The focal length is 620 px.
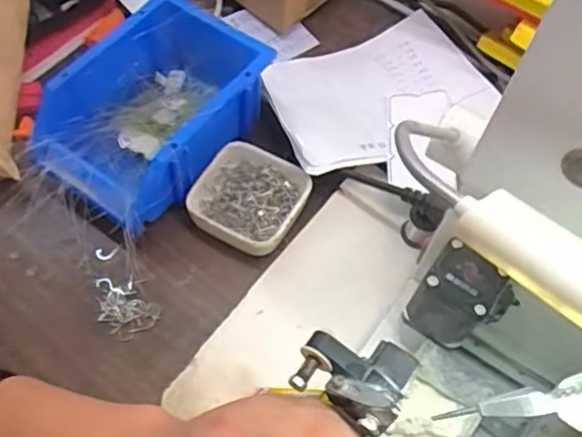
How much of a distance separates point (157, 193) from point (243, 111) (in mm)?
105

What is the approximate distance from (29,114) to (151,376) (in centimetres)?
26.3

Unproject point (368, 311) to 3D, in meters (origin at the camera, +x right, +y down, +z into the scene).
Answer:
(0.059, 0.071, 0.475)

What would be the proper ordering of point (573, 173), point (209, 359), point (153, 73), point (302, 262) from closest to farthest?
1. point (573, 173)
2. point (209, 359)
3. point (302, 262)
4. point (153, 73)

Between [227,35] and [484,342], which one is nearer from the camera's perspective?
[484,342]

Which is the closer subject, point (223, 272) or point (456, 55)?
point (223, 272)

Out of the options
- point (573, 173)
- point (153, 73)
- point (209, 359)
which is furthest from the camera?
point (153, 73)

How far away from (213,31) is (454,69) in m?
0.217

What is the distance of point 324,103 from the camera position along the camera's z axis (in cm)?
57.0

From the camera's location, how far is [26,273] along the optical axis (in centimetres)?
47.5

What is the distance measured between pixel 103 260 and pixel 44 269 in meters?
0.047

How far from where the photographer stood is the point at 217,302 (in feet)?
1.544

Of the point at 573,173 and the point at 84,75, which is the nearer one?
the point at 573,173

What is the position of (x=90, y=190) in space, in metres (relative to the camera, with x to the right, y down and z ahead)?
(-0.156, -0.021, 0.474)

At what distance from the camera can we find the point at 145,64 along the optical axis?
0.534 m

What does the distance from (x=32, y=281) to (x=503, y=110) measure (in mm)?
370

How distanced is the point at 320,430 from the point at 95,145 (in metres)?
0.321

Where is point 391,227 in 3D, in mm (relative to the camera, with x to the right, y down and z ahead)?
(82, 8, 520)

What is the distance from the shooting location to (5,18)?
496mm

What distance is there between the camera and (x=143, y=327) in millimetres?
460

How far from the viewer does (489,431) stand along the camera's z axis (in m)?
0.412

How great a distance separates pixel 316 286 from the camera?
1.578 feet

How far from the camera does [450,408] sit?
16.04 inches
